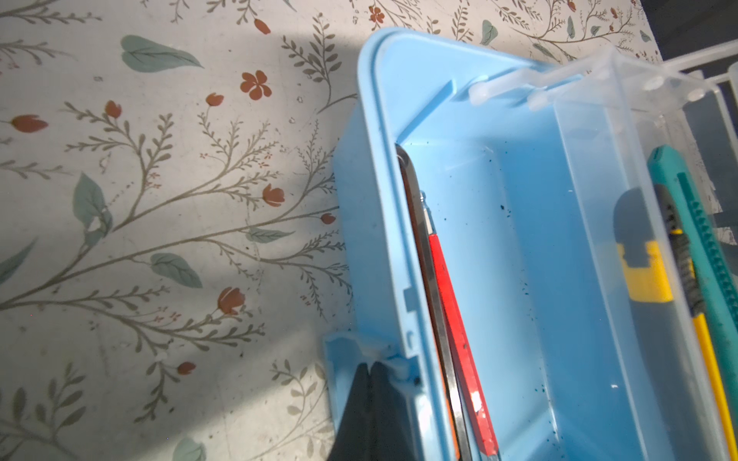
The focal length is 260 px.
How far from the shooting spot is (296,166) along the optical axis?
14.7 centimetres

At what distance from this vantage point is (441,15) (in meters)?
0.217

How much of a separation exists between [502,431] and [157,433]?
18.8 centimetres

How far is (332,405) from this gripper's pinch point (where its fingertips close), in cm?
5.5

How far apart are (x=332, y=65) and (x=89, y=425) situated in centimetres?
20.1

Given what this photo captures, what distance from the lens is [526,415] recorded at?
0.176 metres

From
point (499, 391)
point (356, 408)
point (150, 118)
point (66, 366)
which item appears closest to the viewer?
point (356, 408)

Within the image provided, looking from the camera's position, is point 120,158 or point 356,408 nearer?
point 356,408

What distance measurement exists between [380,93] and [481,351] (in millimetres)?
159

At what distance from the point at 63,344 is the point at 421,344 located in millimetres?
136

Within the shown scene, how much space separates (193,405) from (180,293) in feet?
0.149

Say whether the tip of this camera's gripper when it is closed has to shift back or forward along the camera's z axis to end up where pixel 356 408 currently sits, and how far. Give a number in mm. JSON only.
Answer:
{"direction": "back", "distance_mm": 22}

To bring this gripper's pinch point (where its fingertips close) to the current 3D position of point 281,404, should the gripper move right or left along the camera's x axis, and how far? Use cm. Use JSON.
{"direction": "left", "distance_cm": 4.2}

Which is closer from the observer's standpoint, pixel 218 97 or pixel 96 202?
pixel 96 202

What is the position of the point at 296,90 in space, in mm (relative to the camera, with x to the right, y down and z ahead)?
(-44, -79, 155)

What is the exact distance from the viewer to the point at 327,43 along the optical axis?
0.169m

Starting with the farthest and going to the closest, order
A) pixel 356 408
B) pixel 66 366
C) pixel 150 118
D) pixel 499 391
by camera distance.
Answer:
pixel 499 391 > pixel 150 118 > pixel 66 366 > pixel 356 408

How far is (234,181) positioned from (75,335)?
0.084 metres

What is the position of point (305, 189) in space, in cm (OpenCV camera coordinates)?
(-3.6, -2.2, 14.8)

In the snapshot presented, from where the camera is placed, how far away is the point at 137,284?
112 mm

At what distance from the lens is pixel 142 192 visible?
118 millimetres

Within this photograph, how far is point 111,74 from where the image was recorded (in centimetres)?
12.1

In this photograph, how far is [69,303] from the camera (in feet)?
0.337

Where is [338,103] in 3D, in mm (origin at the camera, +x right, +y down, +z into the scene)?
(-20, -75, 165)

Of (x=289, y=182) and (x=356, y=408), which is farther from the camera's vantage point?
(x=289, y=182)

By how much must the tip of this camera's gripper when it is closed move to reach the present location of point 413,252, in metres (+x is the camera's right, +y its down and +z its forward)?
(0.014, -0.044, -0.012)

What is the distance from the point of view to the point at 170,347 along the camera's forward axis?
0.370 ft
